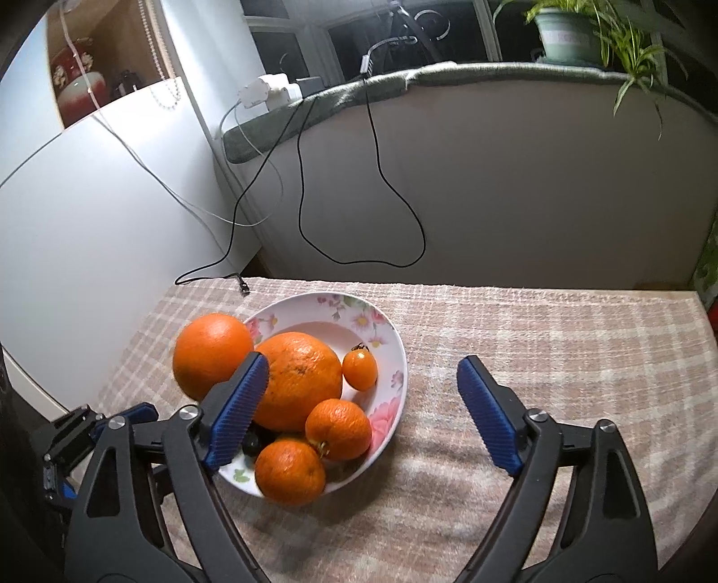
Rotate the picture 90 degrees clockwise. Does the large orange @ [298, 385] end up above or below the worktop @ [538, 340]?
1: below
2: above
2
Using pixel coordinates with the origin at the top-left corner, does the worktop @ [538, 340] have a larger x value than the small orange tomato-like fruit @ [360, 368]?
1: no
2: yes
2
